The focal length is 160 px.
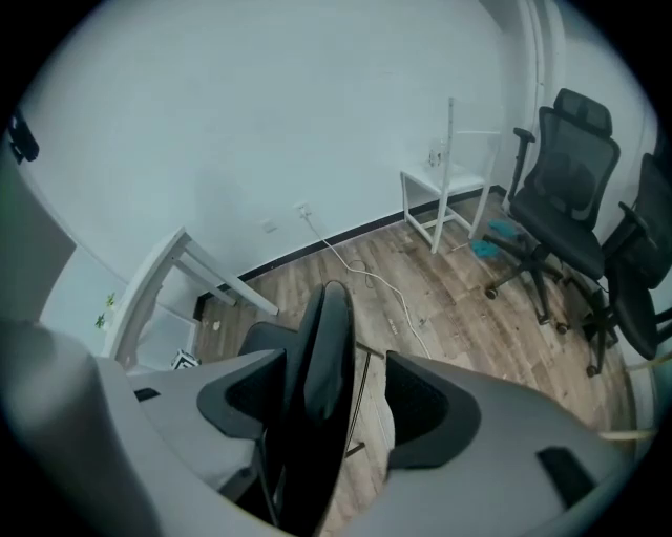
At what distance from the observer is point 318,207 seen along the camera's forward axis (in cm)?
100.2

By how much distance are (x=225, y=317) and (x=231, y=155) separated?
1192mm

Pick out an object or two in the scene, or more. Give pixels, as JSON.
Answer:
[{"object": "backrest", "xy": [326, 357]}]

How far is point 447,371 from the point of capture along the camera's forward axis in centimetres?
6.3

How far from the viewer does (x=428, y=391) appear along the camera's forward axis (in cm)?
5.9

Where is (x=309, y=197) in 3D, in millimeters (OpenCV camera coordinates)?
(-178, -472, 938)

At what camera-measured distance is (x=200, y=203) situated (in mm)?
755

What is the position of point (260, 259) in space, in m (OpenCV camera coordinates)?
(-0.620, -0.101, 1.205)

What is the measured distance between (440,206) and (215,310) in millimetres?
1867

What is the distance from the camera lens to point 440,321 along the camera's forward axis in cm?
71.8

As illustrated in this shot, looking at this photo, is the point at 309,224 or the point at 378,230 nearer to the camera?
the point at 309,224

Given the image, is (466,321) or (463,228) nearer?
(466,321)

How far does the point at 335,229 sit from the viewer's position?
116.4 cm

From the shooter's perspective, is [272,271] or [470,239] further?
[272,271]

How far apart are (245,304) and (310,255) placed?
0.671 meters

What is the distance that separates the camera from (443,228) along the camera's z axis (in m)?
1.056

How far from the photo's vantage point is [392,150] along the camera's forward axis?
0.802 meters

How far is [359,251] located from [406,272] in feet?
1.229
